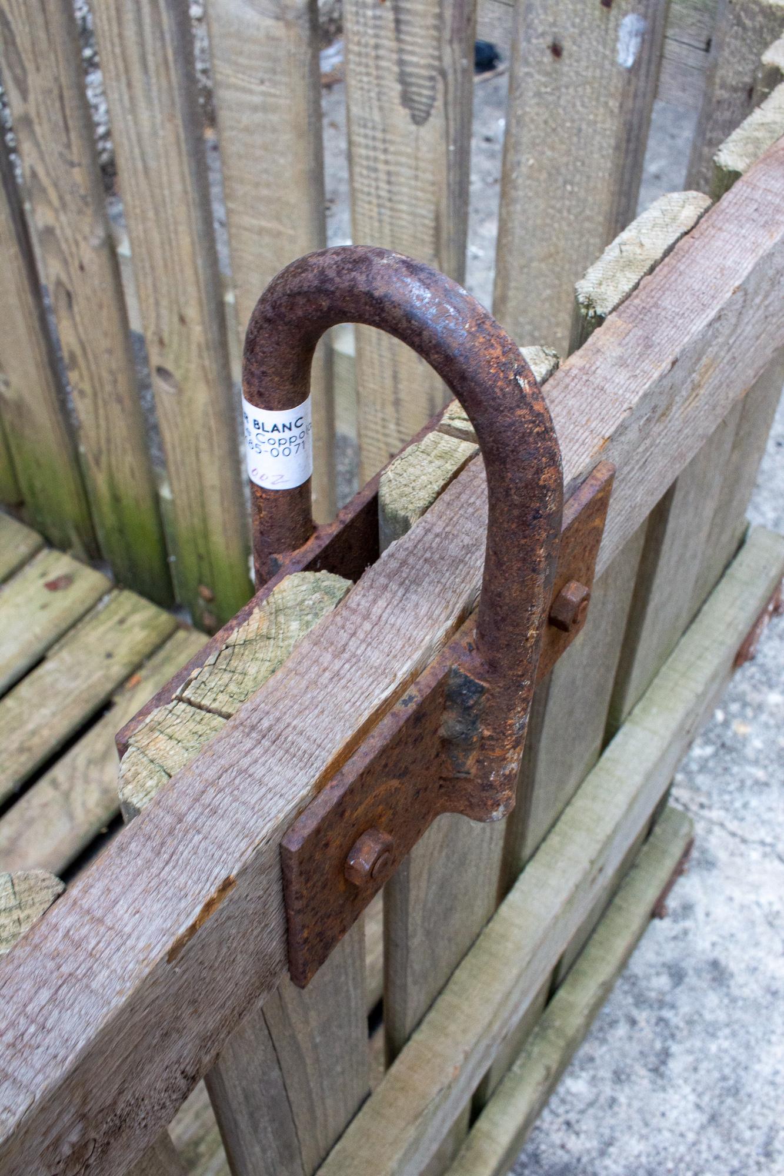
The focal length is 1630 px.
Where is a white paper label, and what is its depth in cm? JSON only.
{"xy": [278, 445], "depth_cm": 72.4}
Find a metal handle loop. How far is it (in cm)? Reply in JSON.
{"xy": [469, 380], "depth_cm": 61.4}
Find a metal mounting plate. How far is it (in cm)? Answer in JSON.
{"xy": [409, 769], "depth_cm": 71.6}
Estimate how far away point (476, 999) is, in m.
1.01
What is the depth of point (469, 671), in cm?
70.6
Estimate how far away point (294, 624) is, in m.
0.72
